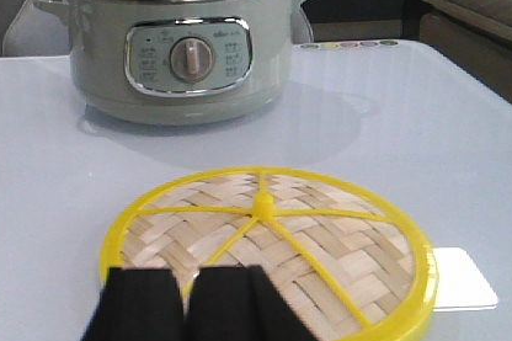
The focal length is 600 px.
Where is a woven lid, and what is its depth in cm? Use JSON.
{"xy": [346, 257], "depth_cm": 37.1}
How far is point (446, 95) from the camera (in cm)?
69.0
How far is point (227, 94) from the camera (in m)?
0.587
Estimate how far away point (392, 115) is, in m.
0.645
